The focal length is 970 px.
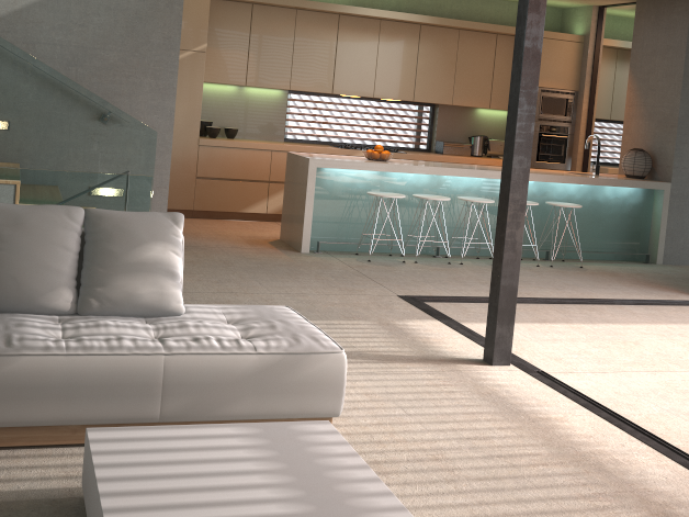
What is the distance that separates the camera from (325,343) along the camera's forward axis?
14.3ft

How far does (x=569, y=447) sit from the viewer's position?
4504 millimetres

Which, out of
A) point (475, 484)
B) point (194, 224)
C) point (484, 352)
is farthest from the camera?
point (194, 224)

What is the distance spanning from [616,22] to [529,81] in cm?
810

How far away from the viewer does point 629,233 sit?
10.6 meters

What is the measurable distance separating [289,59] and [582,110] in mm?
3813

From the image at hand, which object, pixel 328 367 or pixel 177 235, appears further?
pixel 177 235

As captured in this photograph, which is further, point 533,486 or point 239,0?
point 239,0

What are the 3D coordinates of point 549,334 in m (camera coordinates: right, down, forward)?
(1.43, 0.53, 6.83)

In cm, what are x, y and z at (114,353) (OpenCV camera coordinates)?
(-92, 38, 396)

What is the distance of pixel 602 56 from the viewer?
12.5 metres

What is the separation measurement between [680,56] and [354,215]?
13.3ft

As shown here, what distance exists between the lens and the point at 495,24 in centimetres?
1165

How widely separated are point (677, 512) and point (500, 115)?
9.19 metres

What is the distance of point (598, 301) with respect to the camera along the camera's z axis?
8095 mm

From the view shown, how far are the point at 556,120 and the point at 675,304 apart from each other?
173 inches

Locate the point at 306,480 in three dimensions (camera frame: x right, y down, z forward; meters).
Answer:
(-0.12, 0.71, 3.23)

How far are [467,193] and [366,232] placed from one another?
1.15 meters

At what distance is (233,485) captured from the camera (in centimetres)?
314

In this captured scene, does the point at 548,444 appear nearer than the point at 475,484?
No

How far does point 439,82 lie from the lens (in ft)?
38.7

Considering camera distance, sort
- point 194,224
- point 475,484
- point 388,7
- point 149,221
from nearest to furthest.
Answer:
point 475,484 → point 149,221 → point 194,224 → point 388,7

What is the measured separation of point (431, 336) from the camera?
639cm
